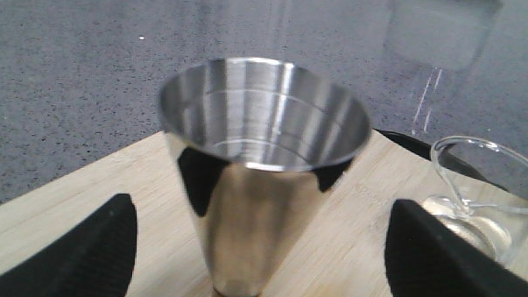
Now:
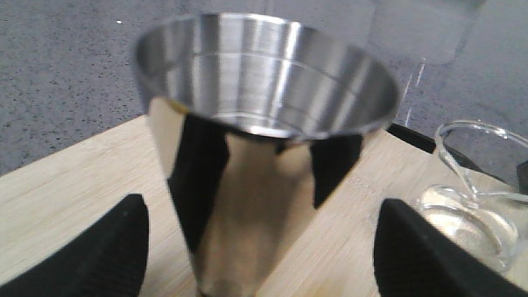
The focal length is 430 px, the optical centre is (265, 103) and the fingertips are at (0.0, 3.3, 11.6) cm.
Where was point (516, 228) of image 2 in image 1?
[510, 235]
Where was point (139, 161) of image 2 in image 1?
[161, 173]
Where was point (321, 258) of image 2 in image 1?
[328, 262]
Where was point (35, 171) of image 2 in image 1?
[69, 182]
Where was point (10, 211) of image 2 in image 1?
[49, 218]
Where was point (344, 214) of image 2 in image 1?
[351, 221]
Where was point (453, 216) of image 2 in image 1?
[452, 225]
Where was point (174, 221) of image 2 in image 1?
[192, 229]
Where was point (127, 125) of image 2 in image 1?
[150, 139]
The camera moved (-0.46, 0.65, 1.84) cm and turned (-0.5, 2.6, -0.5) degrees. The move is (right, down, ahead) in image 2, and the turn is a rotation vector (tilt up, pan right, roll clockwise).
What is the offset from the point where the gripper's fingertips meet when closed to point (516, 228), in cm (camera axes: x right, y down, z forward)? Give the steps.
Same point in image 1: (510, 235)
Lens distortion: small
With the camera's turn undone = (510, 235) rotated by (0.5, -2.6, 0.5) degrees = (483, 230)
Shift in x = 483 − 516 = -33 px
Pixels from centre = 483 − 265 = 218 px
Depth = (focal length × move right − pixels from centre × move ahead) ÷ shift = (430 × (-0.46) − 218 × 1.84) ÷ (-33) = (-197.8 − 401.12) ÷ (-33) = -598.92 ÷ (-33) = 18.1 cm
Right of the camera ≈ 10.4 cm
Down from the camera ≈ 5.2 cm
Offset = (right, down, depth) − fingertips = (10.4, 5.2, 18.1) − (0.0, 3.3, 11.6) = (10.4, 1.9, 6.5) cm
Is that point where the fingertips would close? no
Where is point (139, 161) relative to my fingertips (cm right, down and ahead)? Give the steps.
Same point in image 1: (161, 173)
Lens distortion: small
With the camera's turn undone = (161, 173) rotated by (0.5, -2.6, 0.5) degrees = (140, 169)
Shift in y = 169 − 161 = 8 px, too small to triangulate
Depth ≈ 22.4 cm
Right of the camera = (x − centre x) × depth ÷ focal length = (139 − 265) × 22.4 ÷ 430 = -6.6 cm
Down from the camera = (y − centre y) × depth ÷ focal length = (161 − 103) × 22.4 ÷ 430 = 3.0 cm
Offset = (right, down, depth) − fingertips = (-6.6, 3.0, 22.4) − (0.0, 3.3, 11.6) = (-6.6, -0.3, 10.8) cm
Is that point where the fingertips would close? no
